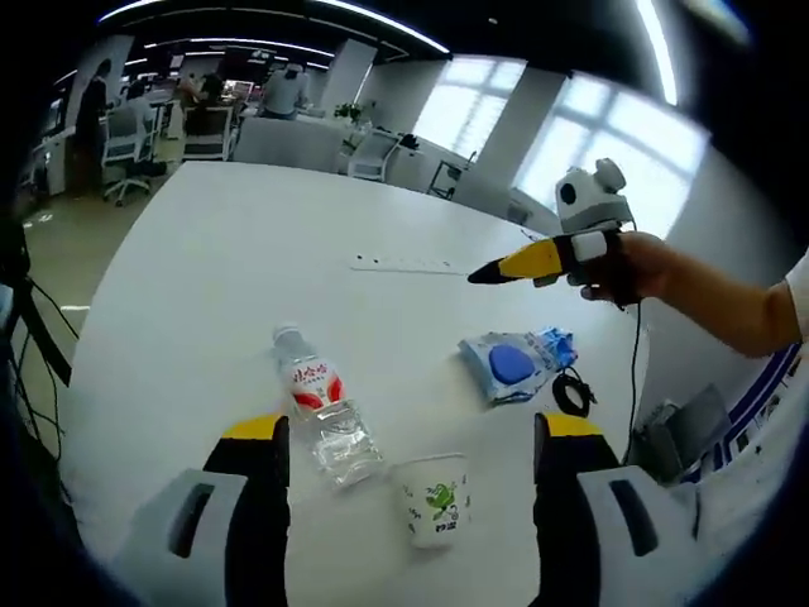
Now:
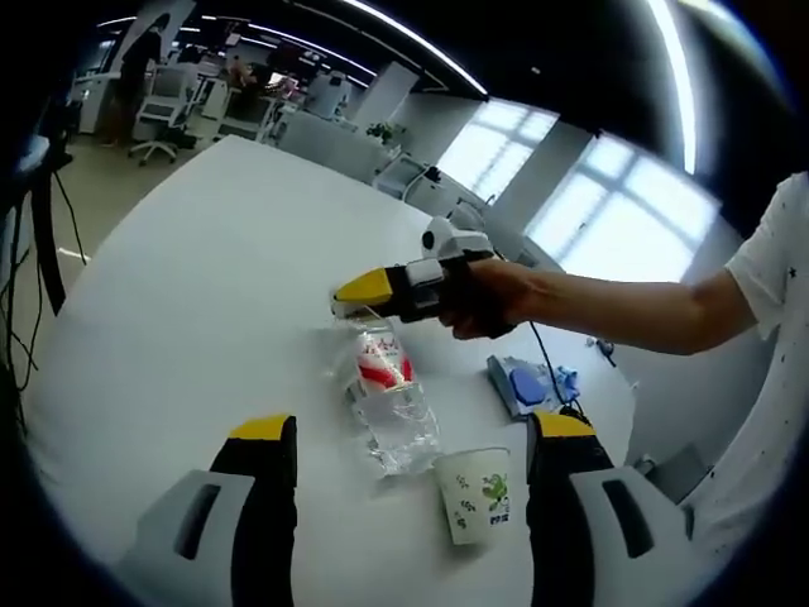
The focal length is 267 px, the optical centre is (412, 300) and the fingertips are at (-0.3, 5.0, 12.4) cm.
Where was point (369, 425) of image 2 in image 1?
[312, 443]
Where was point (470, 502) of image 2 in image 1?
[416, 510]
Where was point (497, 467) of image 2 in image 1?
[444, 476]
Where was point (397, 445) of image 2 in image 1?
[340, 461]
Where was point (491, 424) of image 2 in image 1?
[467, 411]
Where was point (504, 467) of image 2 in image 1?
[456, 474]
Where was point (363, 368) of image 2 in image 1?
[294, 394]
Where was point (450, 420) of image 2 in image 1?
[416, 418]
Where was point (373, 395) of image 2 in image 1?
[307, 417]
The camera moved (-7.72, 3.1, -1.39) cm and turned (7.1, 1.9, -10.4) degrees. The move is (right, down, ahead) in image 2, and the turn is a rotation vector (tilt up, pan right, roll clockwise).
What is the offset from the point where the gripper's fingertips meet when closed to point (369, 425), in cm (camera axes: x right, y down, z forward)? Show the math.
In image 1: (312, 443)
Lens distortion: too large to triangulate
Estimated depth ≈ 19.0 cm
Right of the camera ≈ -3.4 cm
Down from the camera ≈ 9.8 cm
Offset = (right, down, depth) − fingertips = (-3.4, 9.8, 19.0) − (-0.3, 5.0, 12.4) = (-3.1, 4.8, 6.6) cm
Between the fingers? no
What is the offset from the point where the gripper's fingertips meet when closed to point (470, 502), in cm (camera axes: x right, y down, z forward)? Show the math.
In image 1: (416, 510)
Lens distortion: too large to triangulate
Estimated depth ≈ 15.5 cm
Right of the camera ≈ 4.4 cm
Down from the camera ≈ 15.3 cm
Offset = (right, down, depth) − fingertips = (4.4, 15.3, 15.5) − (-0.3, 5.0, 12.4) = (4.7, 10.3, 3.1) cm
Between the fingers? no
